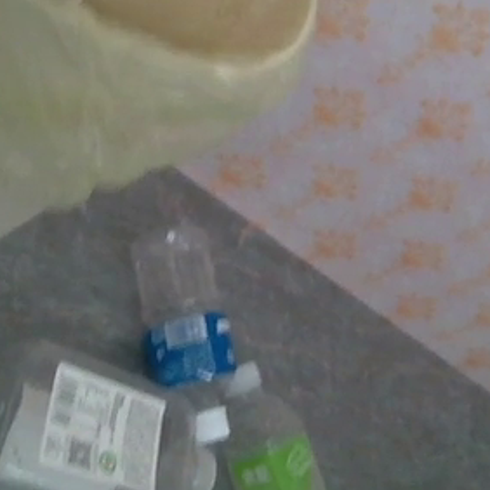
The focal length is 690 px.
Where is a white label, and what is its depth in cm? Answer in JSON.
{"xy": [103, 433], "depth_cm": 41.9}
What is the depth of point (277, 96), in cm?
26.5
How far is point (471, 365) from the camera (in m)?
0.870
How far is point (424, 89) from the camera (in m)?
0.580
